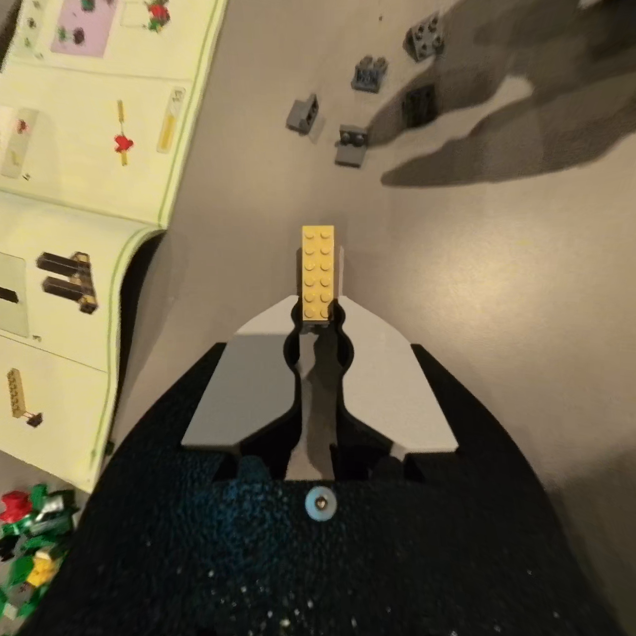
The open instruction booklet at x=89, y=144 and the yellow plate at x=318, y=273 are 8.1 inches apart.
In this photo, of the yellow plate at x=318, y=273 and the open instruction booklet at x=89, y=144, the one closer to the camera is the yellow plate.
From the lens, the grey table at x=482, y=309 is about 5.7 inches away.
Between the grey table at x=482, y=309 and the spot at pixel x=285, y=49, the distance is 8.1 inches.
